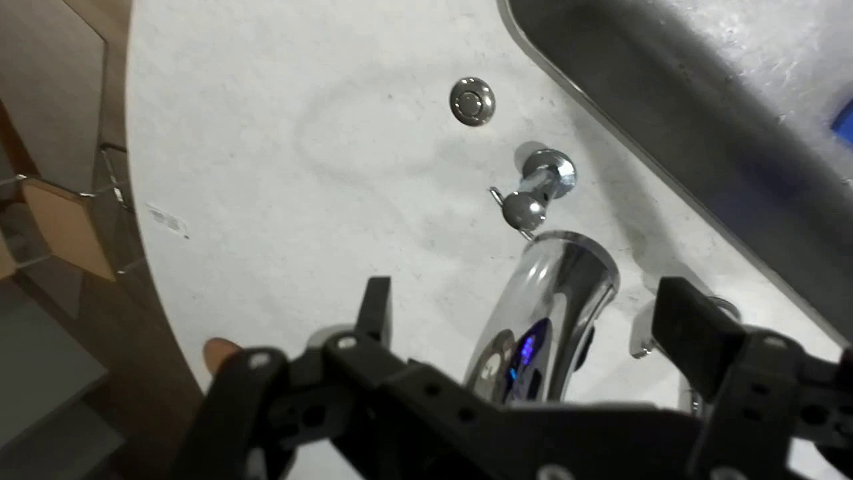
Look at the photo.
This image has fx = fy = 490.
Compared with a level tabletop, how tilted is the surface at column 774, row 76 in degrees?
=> approx. 9°
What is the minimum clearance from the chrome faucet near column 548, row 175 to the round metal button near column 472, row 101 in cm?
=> approx. 5.0 cm
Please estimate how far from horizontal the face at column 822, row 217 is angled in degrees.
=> approx. 49°
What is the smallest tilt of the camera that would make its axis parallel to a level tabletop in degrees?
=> approx. 48°
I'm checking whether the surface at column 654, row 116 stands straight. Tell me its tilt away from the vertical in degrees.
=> approx. 5°
